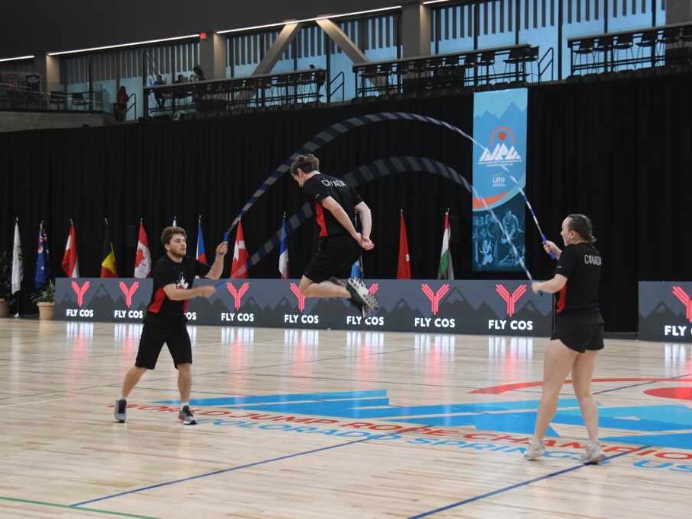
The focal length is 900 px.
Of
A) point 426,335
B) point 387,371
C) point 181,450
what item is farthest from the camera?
point 426,335

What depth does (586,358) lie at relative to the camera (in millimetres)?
6250

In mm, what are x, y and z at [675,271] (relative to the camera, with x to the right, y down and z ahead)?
(7141, 256, 19369)

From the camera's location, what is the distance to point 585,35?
21.4 m

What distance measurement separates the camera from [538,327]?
59.4 feet

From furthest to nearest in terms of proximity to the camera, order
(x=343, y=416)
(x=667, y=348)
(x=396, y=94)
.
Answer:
(x=396, y=94), (x=667, y=348), (x=343, y=416)

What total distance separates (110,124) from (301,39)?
632 centimetres

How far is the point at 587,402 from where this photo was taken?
6246mm

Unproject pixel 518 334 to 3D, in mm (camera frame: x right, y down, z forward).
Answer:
(3512, 1530, 18279)

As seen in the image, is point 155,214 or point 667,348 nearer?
point 667,348

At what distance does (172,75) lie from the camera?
1143 inches

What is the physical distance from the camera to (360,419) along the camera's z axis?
8085 millimetres

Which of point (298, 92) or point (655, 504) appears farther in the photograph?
point (298, 92)

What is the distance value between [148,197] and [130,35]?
624 cm

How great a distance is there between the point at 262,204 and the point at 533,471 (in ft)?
62.9

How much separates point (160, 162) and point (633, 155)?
13.3 m

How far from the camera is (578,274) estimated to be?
6.13 m

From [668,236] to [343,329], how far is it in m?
7.39

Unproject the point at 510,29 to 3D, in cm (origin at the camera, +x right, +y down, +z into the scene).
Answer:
(437, -612, 2380)

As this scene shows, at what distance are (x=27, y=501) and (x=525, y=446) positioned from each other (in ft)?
11.8

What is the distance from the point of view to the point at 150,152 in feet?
85.7

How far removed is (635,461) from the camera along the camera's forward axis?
619 cm
